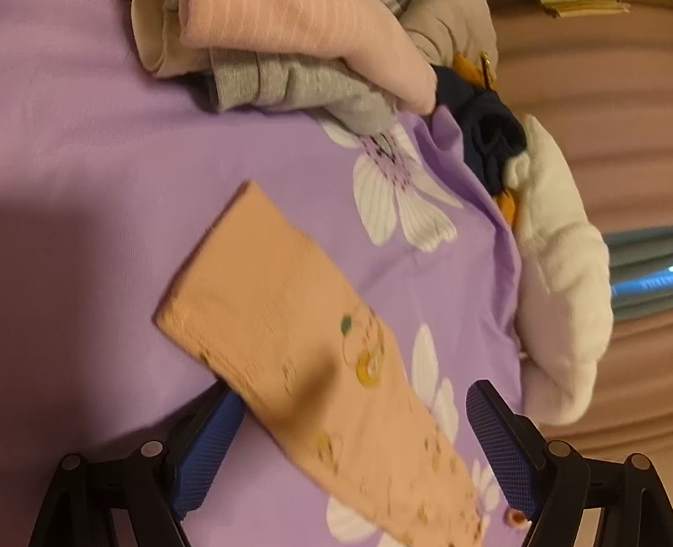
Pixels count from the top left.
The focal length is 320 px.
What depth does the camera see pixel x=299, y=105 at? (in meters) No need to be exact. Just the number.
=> 0.14
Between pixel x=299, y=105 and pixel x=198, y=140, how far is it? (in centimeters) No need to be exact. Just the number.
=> 5
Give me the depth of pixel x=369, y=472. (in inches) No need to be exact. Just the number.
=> 6
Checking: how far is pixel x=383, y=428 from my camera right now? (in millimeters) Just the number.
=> 181
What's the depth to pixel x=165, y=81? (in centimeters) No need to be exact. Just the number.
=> 10
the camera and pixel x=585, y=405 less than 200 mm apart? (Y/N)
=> N
